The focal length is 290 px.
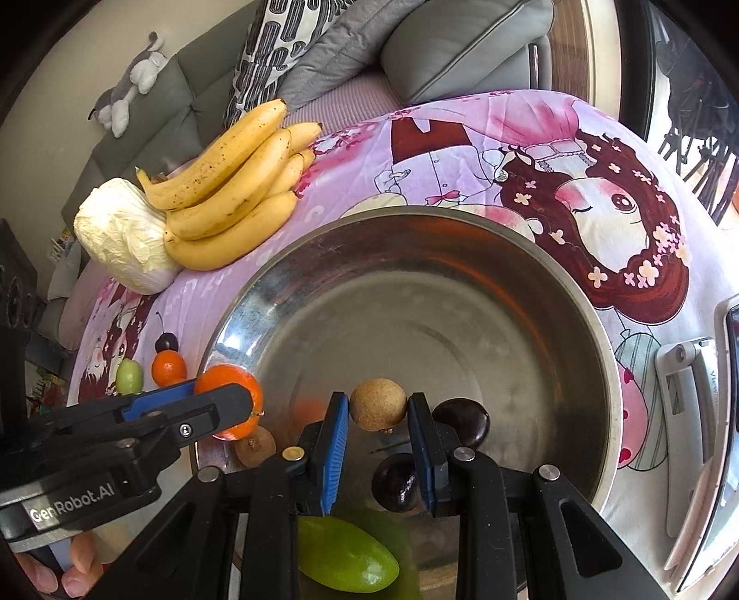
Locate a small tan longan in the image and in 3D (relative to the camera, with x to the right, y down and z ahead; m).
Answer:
(378, 404), at (0.001, 0.033, 0.114)

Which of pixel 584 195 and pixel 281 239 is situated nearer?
pixel 584 195

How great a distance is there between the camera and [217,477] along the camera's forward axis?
0.063m

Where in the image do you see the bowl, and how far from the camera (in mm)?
(462, 222), 141 mm

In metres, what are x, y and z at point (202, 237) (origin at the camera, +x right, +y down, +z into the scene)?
(-0.177, -0.090, 0.242)

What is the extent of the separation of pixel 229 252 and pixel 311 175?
125 mm

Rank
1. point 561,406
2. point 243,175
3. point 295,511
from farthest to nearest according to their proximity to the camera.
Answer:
1. point 243,175
2. point 561,406
3. point 295,511

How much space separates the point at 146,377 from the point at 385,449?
28.4cm

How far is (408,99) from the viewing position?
30.7cm

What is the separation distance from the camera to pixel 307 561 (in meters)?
0.094

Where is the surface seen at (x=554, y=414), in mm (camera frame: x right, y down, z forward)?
(84, 41, 109)

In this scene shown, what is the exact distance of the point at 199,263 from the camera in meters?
0.257

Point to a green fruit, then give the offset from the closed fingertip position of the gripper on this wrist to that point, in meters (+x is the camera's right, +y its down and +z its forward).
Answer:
[347,554], offset (-0.013, 0.063, -0.035)

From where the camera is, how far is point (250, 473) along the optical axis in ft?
0.241

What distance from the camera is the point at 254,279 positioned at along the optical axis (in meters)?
0.179

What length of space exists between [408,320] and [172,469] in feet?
0.758

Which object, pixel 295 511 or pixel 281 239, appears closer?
pixel 295 511

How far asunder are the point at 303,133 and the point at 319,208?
0.098m

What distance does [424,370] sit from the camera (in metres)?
0.149

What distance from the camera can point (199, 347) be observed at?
0.221 metres
